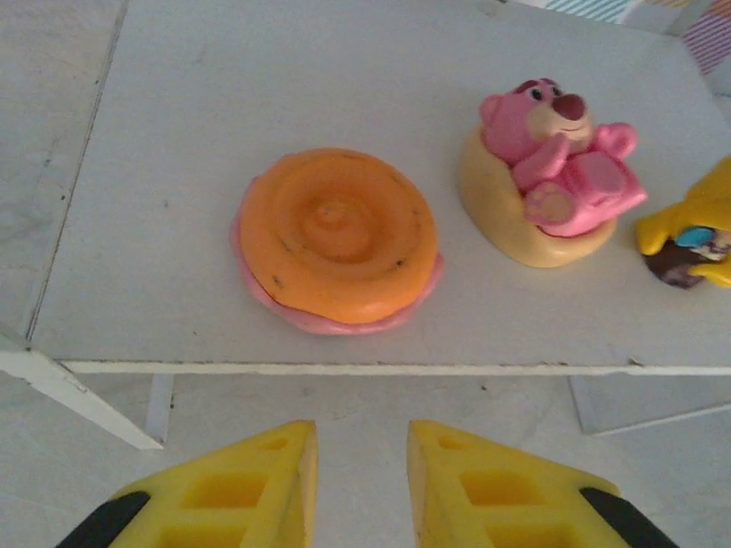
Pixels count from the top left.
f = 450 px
Need depth of the cream cup located at (548,183) from the camera.
(a) 135 mm (b) 93 mm (c) 195 mm (d) 64 mm
Answer:
(a)
Not the pixel distance, the real one: how far is the orange disc located at (337,235) from the point at (106,53)?
(a) 112 mm (b) 52 mm
Answer:
(a)
Camera-to-yellow duck located at (691,228) range?
(a) 151 mm (b) 78 mm (c) 565 mm (d) 292 mm
Answer:
(a)
quick q: the orange disc located at (337,235) under 290 mm from the cam?
(a) No (b) Yes
Answer:
(b)
does the camera sit more than 60 mm from the point at (91,134)
(a) Yes (b) No
Answer:
(a)
I'd like to know the distance between the yellow duck located at (691,228) and the cream cup located at (548,183).
(a) 60 mm (b) 91 mm (c) 139 mm
Answer:
(a)
Quick one: depth of the point at (106,53)?
(a) 1134 mm (b) 304 mm (c) 157 mm (d) 587 mm
Answer:
(c)
